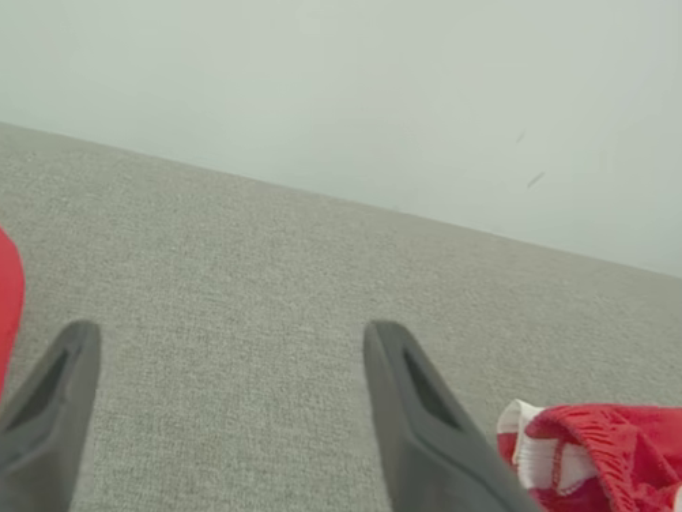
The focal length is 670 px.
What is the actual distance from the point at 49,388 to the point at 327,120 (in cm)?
53.8

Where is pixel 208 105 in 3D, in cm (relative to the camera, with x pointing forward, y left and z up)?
(57.9, 11.7, 13.2)

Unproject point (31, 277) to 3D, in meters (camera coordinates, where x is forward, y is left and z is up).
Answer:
(0.263, 0.130, -0.009)

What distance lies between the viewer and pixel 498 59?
60.2 centimetres

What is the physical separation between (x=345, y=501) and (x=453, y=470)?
0.158 metres

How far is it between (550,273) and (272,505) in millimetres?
285

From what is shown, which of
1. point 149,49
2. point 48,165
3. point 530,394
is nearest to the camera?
point 530,394

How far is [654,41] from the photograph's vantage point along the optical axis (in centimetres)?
61.6

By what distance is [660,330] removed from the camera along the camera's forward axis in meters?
0.423

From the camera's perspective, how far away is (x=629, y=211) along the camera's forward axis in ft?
2.302

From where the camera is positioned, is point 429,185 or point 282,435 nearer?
point 282,435

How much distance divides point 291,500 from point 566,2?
50.7 centimetres

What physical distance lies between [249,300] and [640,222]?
0.528 meters

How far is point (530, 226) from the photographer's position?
694mm

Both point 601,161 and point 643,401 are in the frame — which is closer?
point 643,401

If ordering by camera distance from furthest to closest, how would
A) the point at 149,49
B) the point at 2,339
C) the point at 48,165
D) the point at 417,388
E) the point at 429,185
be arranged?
the point at 429,185
the point at 149,49
the point at 48,165
the point at 2,339
the point at 417,388

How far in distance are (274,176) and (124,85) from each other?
0.519ft

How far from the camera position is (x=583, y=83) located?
2.055 ft

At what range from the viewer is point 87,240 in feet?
0.984

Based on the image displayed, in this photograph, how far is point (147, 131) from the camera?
1.912ft

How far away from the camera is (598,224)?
0.705 meters

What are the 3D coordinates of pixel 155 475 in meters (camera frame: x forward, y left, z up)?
(0.206, 0.059, -0.071)

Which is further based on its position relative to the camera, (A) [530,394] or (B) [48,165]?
(B) [48,165]
